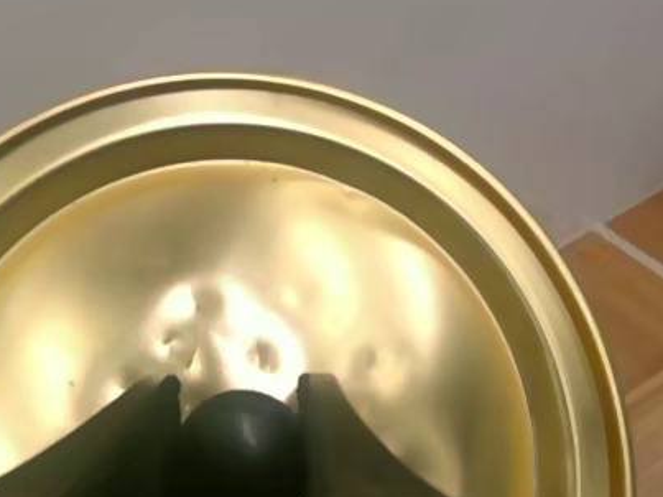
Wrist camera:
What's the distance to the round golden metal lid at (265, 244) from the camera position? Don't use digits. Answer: one hundred fifty-one millimetres
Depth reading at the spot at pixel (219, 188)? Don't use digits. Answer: one hundred fifty-three millimetres
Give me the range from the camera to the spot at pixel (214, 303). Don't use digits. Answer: one hundred forty-seven millimetres
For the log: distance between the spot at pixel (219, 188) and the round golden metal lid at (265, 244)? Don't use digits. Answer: eighteen millimetres
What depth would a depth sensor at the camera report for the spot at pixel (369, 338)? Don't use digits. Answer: one hundred forty-eight millimetres
